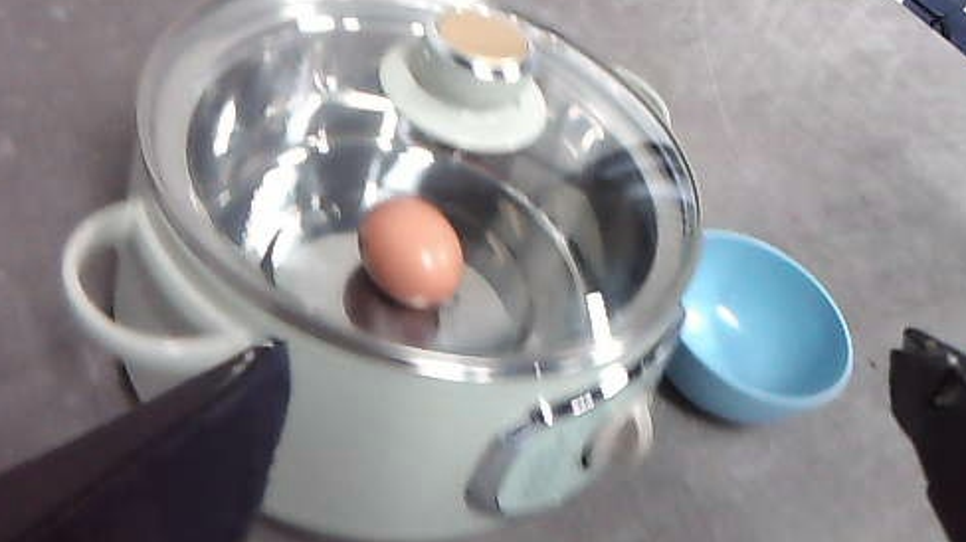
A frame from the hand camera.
Distance from the fingertips to the brown egg at (412, 254): 0.289 m.
